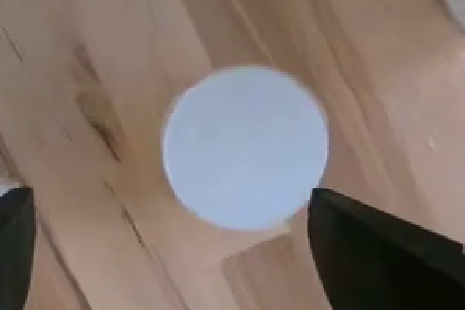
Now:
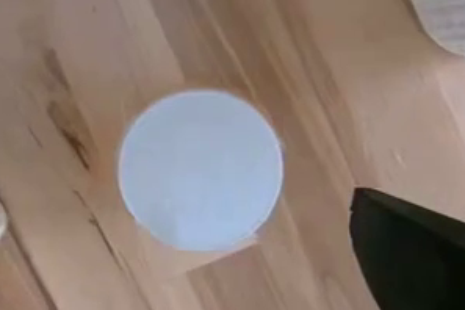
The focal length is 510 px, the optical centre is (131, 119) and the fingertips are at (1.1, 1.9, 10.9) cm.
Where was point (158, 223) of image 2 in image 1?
[204, 206]
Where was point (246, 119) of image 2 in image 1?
[293, 95]
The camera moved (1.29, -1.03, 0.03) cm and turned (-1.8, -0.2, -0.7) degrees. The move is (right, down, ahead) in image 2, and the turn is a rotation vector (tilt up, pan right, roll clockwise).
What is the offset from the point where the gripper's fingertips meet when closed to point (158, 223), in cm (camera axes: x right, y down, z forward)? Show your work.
Match in image 1: (204, 206)
Lens distortion: small
With the camera's turn undone = (204, 206) rotated by (1.8, 0.2, 0.7) degrees = (204, 191)
Disparity in x = 204 - 158 = 46 px
Pixels from centre = 204 - 131 = 73 px
Depth = (focal length * move right - pixels from centre * move ahead) / disparity = (510 * 1.29 - 73 * 0.03) / 46 = (657.9 - 2.19) / 46 = 655.71 / 46 = 14.3 cm
Right of the camera = (x - centre x) * depth / focal length = (158 - 131) * 14.3 / 510 = 0.8 cm
Down from the camera = (y - centre y) * depth / focal length = (223 - 119) * 14.3 / 510 = 2.9 cm
Offset = (right, down, depth) - fingertips = (0.8, 2.9, 14.3) - (1.1, 1.9, 10.9) = (-0.3, 1.0, 3.4) cm
Between the fingers? no
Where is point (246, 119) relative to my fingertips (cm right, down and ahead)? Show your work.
Match in image 1: (293, 95)
Lens distortion: small
With the camera's turn undone = (293, 95) rotated by (1.8, 0.2, 0.7) degrees = (296, 81)
Disparity in x = 296 - 246 = 50 px
Pixels from centre = 296 - 131 = 165 px
Depth = (focal length * move right - pixels from centre * move ahead) / disparity = (510 * 1.29 - 165 * 0.03) / 50 = (657.9 - 4.95) / 50 = 652.95 / 50 = 13.1 cm
Right of the camera = (x - centre x) * depth / focal length = (246 - 131) * 13.1 / 510 = 3.0 cm
Down from the camera = (y - centre y) * depth / focal length = (119 - 119) * 13.1 / 510 = 0.0 cm
Offset = (right, down, depth) - fingertips = (3.0, 0.0, 13.1) - (1.1, 1.9, 10.9) = (1.9, -1.9, 2.2) cm
Between the fingers? no
